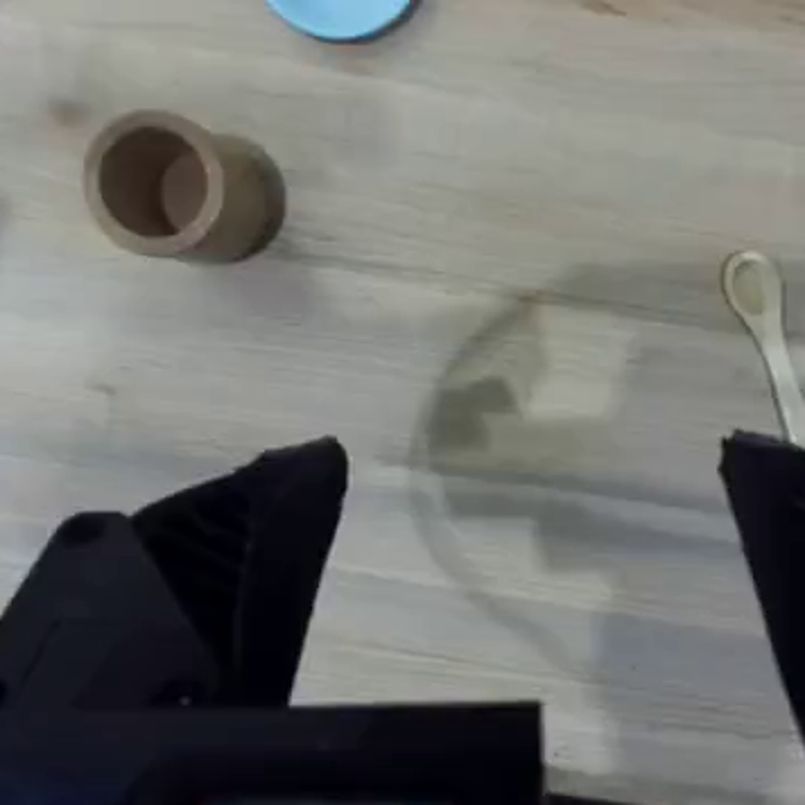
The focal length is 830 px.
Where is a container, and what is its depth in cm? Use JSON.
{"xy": [182, 186], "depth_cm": 39.3}
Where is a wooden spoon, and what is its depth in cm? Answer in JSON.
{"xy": [772, 340], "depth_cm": 39.5}
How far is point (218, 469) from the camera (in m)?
0.402
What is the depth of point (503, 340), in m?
0.397
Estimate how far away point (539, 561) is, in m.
0.408
